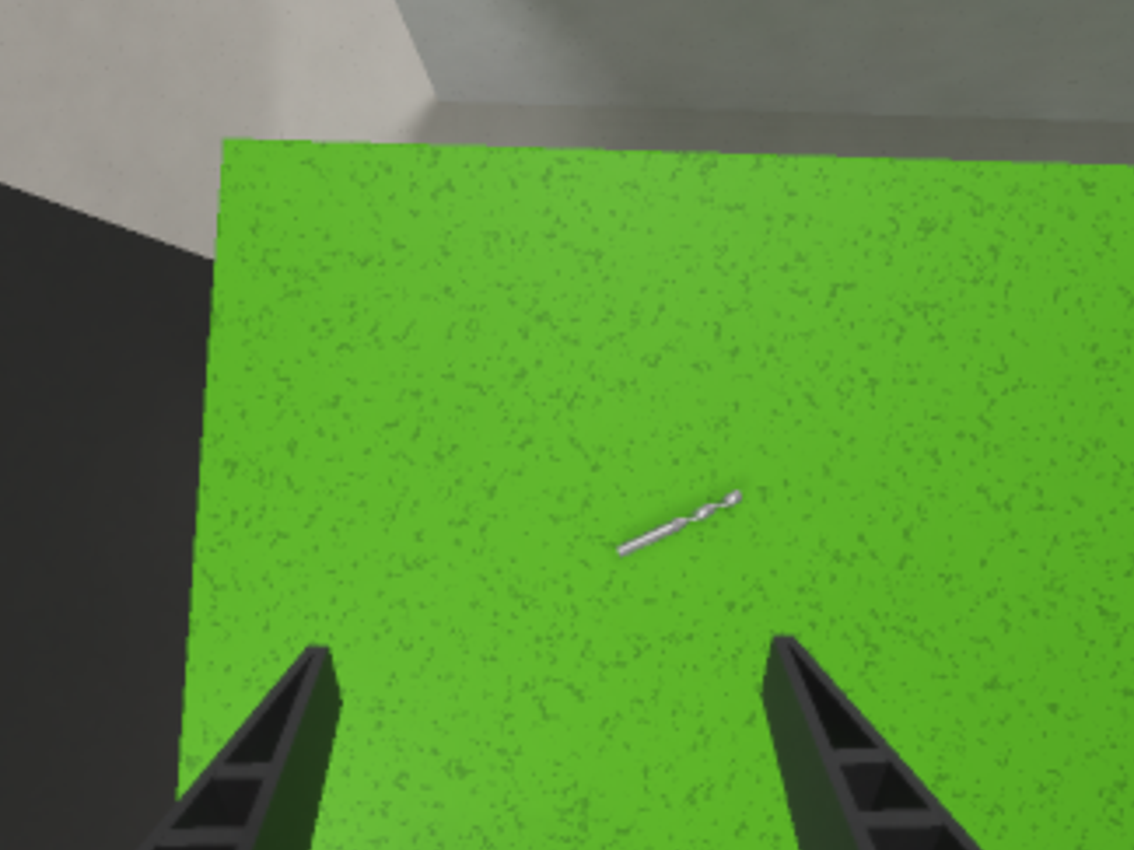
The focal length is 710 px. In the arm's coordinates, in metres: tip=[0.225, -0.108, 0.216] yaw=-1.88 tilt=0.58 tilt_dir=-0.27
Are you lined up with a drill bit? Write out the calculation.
Drill bit: pixel (673, 526)
Going straight down, the gripper lands at: (560, 466)
Offset right in the image ≈ 0.061 m
Offset up in the image ≈ -0.032 m
Image right, in the arm's axes = (cos(yaw), sin(yaw)) = (cos(-1.88), sin(-1.88)) = (-0.304, -0.953)
Image up, in the arm's axes = (-sin(yaw), cos(yaw)) = (0.953, -0.304)
Move = offset right × image right + offset up × image up = 0.061 × (-0.304, -0.953) + (-0.032) × (0.953, -0.304) = (-0.049, -0.048) m
Goal = tip + move = (0.225, -0.108) + (-0.049, -0.048) = (0.176, -0.156) m
Length of the move = √((-0.049)² + (-0.048)²) = 0.069 m
Lined up (within 0.02 m)? 0.069 ≥ 0.02, so no
